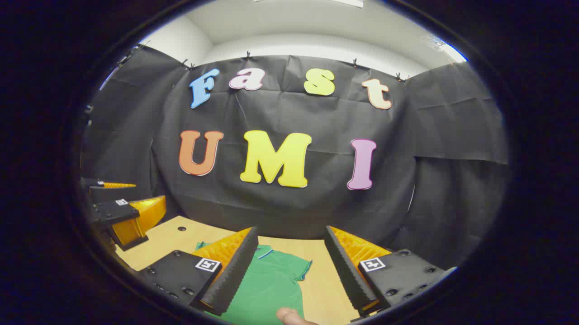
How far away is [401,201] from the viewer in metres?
0.717

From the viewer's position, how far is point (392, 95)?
805 millimetres

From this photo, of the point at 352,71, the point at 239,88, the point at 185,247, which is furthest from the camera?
the point at 352,71

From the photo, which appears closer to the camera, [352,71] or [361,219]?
[361,219]

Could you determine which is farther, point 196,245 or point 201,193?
point 201,193

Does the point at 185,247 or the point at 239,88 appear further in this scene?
the point at 239,88

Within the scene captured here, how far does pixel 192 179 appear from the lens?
2.352ft

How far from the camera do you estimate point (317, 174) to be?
2.421 feet

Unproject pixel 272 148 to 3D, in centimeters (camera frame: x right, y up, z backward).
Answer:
(-9.2, 11.0, -75.3)

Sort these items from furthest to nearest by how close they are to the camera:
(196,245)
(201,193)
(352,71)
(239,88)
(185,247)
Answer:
1. (352,71)
2. (239,88)
3. (201,193)
4. (196,245)
5. (185,247)

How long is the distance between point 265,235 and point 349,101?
42.56 inches

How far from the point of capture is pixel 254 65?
2.727ft

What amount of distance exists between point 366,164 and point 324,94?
571 mm

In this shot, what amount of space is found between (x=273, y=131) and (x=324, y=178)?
393mm

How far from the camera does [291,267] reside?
1.539 ft

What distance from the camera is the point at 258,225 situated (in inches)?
29.06

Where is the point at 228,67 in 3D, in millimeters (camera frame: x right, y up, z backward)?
(-492, 891, -806)

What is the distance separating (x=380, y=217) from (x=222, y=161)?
3.294 feet

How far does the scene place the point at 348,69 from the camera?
869 mm

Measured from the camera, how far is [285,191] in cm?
73.1

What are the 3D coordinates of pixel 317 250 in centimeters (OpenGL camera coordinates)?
(13.6, -48.5, -61.8)

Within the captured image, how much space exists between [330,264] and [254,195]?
1.780ft

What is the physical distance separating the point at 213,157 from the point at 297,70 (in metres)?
0.896
